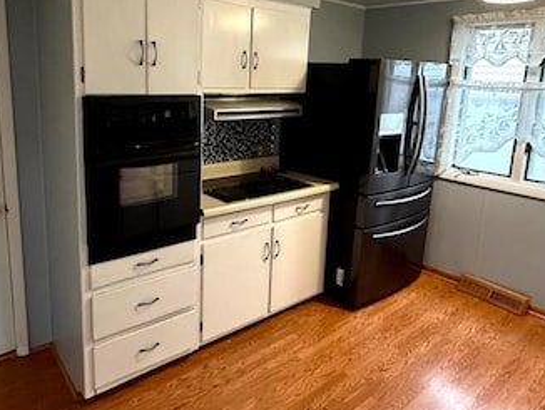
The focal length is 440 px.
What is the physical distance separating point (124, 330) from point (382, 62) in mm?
2115

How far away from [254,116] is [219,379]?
1513mm

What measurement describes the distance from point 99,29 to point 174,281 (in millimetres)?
1295

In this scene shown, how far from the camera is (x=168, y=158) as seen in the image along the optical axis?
6.83ft

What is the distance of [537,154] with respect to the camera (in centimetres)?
320

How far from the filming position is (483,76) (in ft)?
11.0

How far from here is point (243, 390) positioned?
236 centimetres

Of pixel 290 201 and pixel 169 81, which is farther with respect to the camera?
pixel 290 201

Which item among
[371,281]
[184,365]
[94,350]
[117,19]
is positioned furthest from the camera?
[371,281]

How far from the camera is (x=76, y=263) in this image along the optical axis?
6.49ft

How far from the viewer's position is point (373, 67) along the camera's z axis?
2.71 metres

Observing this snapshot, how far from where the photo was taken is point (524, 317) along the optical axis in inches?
130

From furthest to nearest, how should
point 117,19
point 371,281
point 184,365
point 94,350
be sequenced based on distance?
point 371,281 → point 184,365 → point 94,350 → point 117,19

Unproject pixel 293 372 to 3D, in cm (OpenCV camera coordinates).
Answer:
(9, 89, 253)

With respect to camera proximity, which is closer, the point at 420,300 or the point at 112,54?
the point at 112,54

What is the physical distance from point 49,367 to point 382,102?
2471 mm

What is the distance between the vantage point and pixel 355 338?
2.88m

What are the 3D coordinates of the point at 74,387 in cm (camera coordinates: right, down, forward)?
(-101, 90, 224)

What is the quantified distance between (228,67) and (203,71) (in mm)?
209

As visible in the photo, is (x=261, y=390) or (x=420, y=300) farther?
(x=420, y=300)

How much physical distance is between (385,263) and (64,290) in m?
2.12

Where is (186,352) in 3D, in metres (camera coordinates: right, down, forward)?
(-0.49, 0.79, 2.49)

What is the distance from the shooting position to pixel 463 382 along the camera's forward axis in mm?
2583
